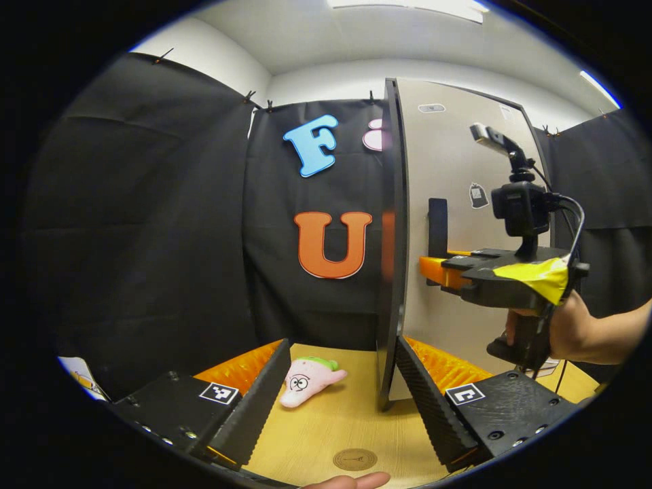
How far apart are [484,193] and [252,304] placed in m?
0.945

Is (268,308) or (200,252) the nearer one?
(200,252)

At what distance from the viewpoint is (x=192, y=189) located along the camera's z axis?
2.161ft

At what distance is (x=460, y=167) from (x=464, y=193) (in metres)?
0.057

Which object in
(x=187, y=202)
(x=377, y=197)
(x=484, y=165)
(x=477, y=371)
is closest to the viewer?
(x=477, y=371)

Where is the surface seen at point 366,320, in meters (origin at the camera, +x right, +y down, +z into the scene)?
(0.151, 0.337, 0.782)

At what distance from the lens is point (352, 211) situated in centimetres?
81.6

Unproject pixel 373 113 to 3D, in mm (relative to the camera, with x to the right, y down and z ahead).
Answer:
(202, -697, 819)

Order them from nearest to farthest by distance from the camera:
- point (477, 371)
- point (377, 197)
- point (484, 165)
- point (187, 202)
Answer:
point (477, 371) < point (484, 165) < point (187, 202) < point (377, 197)

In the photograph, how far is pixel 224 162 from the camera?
76.1 cm

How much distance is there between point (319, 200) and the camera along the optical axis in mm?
848

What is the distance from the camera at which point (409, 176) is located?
0.326 metres

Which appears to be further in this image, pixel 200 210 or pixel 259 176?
pixel 259 176

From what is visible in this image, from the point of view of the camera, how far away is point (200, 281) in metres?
0.703

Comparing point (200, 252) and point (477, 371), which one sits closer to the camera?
point (477, 371)

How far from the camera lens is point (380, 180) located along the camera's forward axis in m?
0.807

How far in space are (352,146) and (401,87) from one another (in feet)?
1.708

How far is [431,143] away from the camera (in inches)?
12.45

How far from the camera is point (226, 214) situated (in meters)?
0.802

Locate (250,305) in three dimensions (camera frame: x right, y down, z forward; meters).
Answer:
(-0.342, 0.305, 0.900)

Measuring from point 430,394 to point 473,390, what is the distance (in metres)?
0.022

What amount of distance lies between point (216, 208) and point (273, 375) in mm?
802

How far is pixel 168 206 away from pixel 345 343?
2.929 feet
